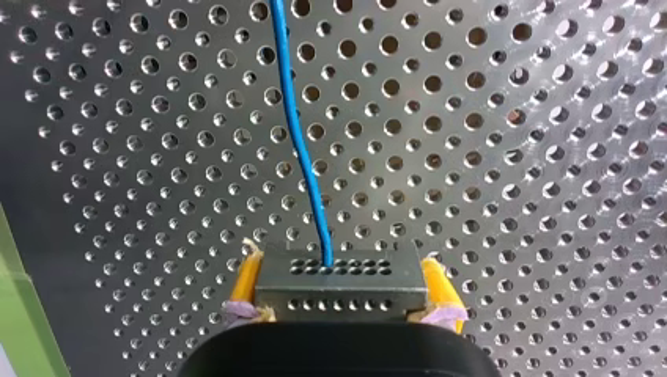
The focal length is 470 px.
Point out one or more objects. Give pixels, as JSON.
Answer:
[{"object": "blue cable", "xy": [302, 150]}, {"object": "dark connector", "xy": [339, 270]}]

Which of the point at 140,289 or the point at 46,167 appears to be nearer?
the point at 46,167

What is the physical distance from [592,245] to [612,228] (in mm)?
14

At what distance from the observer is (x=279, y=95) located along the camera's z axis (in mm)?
246

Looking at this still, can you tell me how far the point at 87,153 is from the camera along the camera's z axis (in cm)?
26.5

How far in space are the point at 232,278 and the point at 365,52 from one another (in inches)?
6.21

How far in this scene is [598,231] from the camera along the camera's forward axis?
259mm

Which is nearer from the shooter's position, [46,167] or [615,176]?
[615,176]

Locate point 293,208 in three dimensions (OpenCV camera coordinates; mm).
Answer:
(-24, 4, 269)

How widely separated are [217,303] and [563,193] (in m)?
0.215

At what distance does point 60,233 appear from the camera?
0.291 meters

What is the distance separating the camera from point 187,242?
0.936 feet

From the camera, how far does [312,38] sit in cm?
22.8

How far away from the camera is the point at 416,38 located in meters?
0.224

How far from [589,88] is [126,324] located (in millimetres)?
308

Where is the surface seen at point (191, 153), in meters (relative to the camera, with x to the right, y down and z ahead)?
(-0.080, -0.027, 0.261)

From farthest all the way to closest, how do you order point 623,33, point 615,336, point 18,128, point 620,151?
1. point 615,336
2. point 18,128
3. point 620,151
4. point 623,33

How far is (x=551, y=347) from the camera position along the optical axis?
30.0cm
